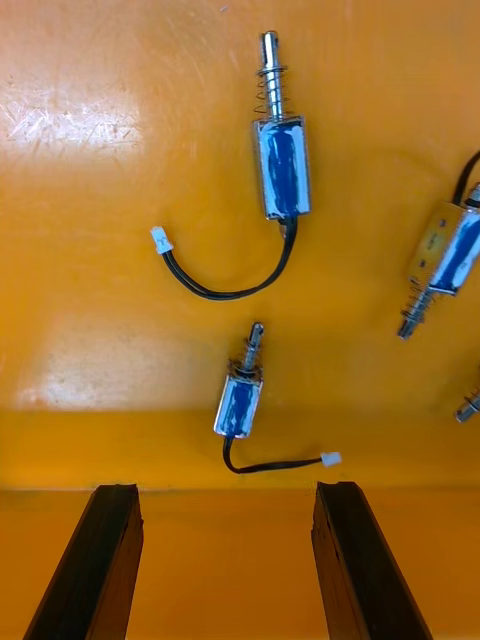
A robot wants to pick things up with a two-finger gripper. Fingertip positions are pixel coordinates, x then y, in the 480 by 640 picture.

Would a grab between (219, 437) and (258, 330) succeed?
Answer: No

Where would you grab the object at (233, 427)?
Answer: [[191, 398], [276, 407]]

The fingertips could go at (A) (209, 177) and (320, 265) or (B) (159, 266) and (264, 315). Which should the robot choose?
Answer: A

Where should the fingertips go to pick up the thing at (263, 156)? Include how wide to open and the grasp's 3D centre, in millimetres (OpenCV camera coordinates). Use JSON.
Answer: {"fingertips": [[214, 157], [325, 221]], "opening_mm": 45, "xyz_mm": [14, -41, 136]}

